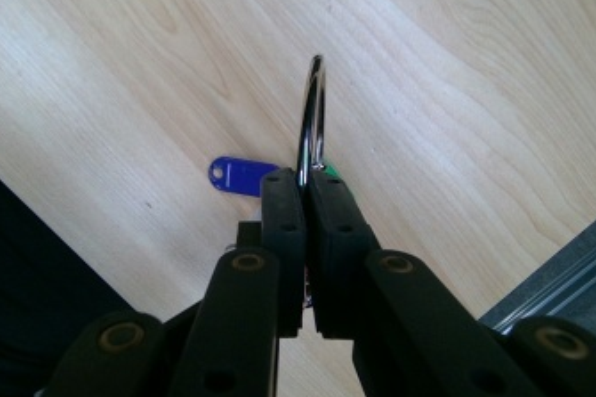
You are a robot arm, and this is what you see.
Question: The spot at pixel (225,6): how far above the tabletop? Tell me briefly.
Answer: It's 0 in up.

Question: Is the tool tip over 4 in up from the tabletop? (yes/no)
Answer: yes

